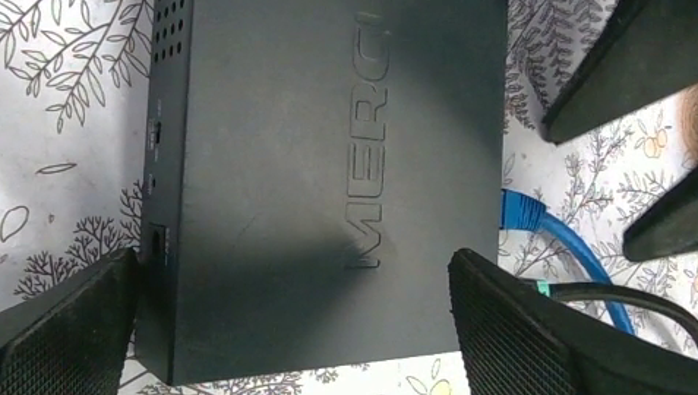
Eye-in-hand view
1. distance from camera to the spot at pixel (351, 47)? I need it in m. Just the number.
0.153
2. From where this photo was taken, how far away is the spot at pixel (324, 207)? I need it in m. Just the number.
0.150
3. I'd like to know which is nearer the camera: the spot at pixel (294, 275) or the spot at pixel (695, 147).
spot at pixel (294, 275)
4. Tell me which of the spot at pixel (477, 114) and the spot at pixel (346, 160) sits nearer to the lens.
spot at pixel (346, 160)
